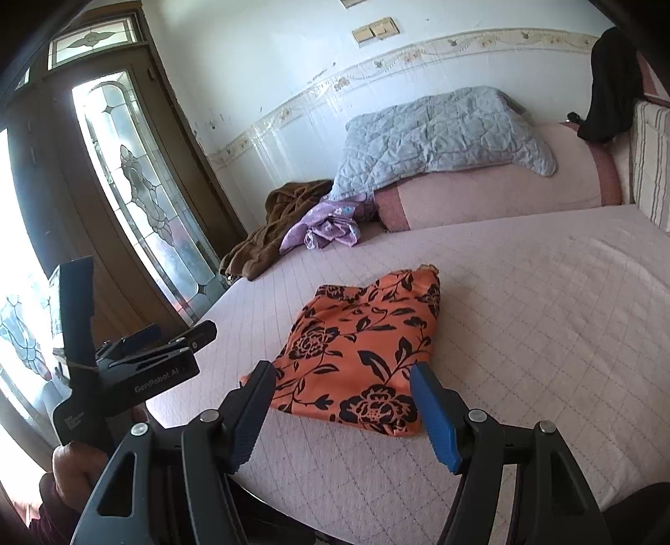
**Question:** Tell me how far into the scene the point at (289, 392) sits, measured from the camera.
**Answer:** It's about 11.4 inches away.

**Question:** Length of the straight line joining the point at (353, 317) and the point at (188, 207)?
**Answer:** That's roughly 44.3 inches.

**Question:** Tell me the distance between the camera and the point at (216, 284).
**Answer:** That's 47.3 inches.

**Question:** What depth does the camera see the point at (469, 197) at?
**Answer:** About 23.3 inches from the camera.

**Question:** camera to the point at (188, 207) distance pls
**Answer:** Roughly 41.7 inches from the viewpoint.

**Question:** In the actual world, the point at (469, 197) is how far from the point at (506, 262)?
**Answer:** It comes to 10.6 inches.

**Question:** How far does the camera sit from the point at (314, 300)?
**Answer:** Roughly 17.9 inches.

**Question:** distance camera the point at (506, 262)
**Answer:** About 16.3 inches from the camera.

